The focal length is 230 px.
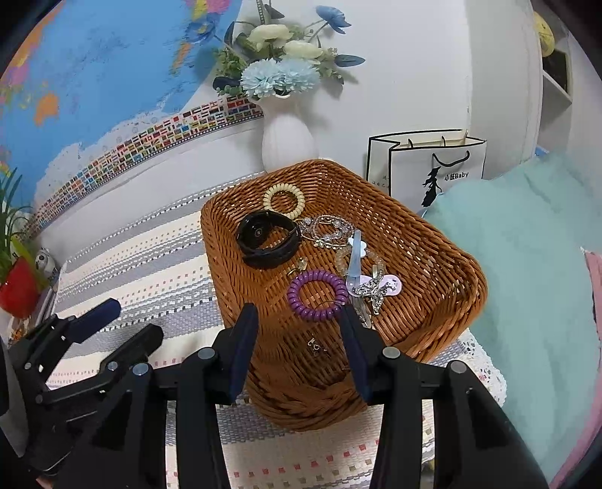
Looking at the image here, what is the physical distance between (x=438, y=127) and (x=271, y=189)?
0.489 meters

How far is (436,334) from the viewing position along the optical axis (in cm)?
11.7

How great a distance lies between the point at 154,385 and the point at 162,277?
279 mm

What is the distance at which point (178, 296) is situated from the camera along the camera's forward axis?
0.264 meters

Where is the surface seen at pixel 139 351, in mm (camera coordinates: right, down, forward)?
(-96, 61, 105)

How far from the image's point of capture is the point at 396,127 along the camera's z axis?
444mm

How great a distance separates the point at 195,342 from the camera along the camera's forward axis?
21.4cm

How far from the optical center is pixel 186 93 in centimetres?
30.4

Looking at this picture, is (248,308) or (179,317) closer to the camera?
(248,308)

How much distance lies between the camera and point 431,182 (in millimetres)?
447

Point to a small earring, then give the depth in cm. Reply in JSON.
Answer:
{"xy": [316, 344], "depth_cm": 18.0}

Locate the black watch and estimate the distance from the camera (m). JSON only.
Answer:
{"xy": [267, 240], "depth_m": 0.283}

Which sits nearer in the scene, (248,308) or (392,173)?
(248,308)

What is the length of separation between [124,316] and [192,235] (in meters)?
0.172

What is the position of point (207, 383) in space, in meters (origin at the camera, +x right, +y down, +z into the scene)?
(-0.031, 0.044, 0.064)

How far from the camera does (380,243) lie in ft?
0.767

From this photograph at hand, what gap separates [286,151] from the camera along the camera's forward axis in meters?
0.327

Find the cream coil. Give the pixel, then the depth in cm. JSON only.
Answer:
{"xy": [284, 199], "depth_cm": 32.2}

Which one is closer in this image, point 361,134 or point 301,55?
point 301,55

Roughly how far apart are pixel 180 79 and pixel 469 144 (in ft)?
1.996

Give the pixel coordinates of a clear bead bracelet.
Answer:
[340,259]

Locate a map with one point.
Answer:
(94, 75)

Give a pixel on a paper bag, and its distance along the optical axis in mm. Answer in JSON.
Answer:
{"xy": [429, 165], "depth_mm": 413}
